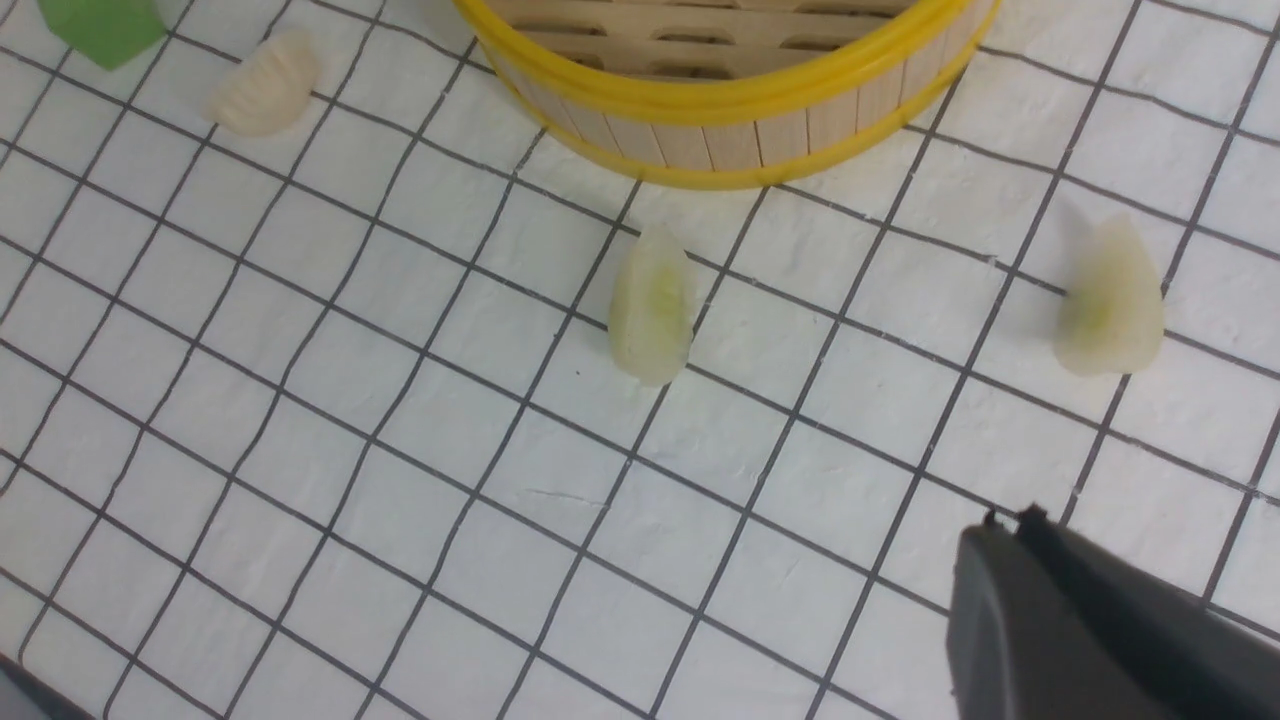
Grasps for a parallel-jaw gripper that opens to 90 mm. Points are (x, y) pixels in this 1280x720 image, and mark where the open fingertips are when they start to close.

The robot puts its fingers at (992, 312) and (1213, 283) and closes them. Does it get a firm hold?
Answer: Yes

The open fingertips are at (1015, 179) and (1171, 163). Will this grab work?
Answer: No

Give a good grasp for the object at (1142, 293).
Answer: [[1023, 303], [1186, 297]]

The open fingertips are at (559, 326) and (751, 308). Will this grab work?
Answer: Yes

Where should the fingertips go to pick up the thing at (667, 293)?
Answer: [[589, 315], [718, 312]]

